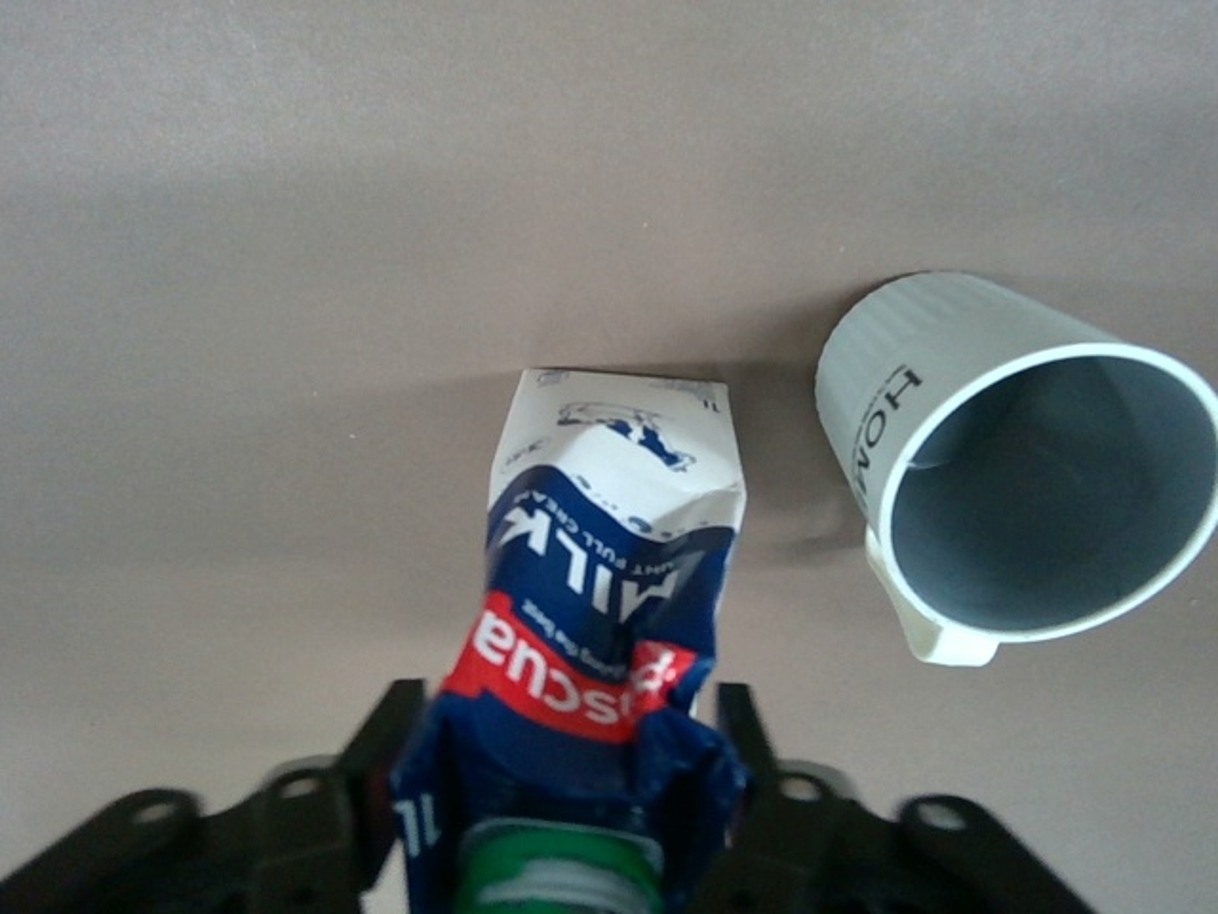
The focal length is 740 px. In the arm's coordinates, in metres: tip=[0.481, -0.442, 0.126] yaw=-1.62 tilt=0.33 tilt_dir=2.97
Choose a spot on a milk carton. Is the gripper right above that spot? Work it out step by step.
Milk carton: pixel (604, 591)
Where the gripper would land: (601, 485)
Gap right in the picture ≈ 0.009 m
Gap up in the picture ≈ 0.042 m (as if seen from straight overhead; perspective puts the point's pixel below the landing spot)
Picture right, in the arm's axes = (cos(yaw), sin(yaw)) = (cos(-1.62), sin(-1.62)) = (-0.049, -0.999)
Picture up, in the arm's axes = (-sin(yaw), cos(yaw)) = (0.999, -0.049)
Move = gap right * picture right + gap up * picture up = 0.009 * (-0.049, -0.999) + 0.042 * (0.999, -0.049) = (0.042, -0.011) m
Goal = tip + move = (0.481, -0.442) + (0.042, -0.011) = (0.523, -0.453) m
Length of the move = sqrt(0.042^2 + (-0.011)^2) = 0.043 m
Lined up (within 0.02 m)? 0.043 >= 0.02, so no
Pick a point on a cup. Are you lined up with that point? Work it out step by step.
Cup: pixel (1017, 469)
Where the gripper would land: (601, 485)
Gap right in the picture ≈ 0.140 m
Gap up in the picture ≈ 0.021 m
Picture right, in the arm's axes = (cos(yaw), sin(yaw)) = (cos(-1.62), sin(-1.62)) = (-0.049, -0.999)
Picture up, in the arm's axes = (-sin(yaw), cos(yaw)) = (0.999, -0.049)
Move = gap right * picture right + gap up * picture up = 0.140 * (-0.049, -0.999) + 0.021 * (0.999, -0.049) = (0.014, -0.141) m
Goal = tip + move = (0.481, -0.442) + (0.014, -0.141) = (0.495, -0.583) m
Length of the move = sqrt(0.014^2 + (-0.141)^2) = 0.142 m
Lined up (within 0.02 m)? 0.142 >= 0.02, so no
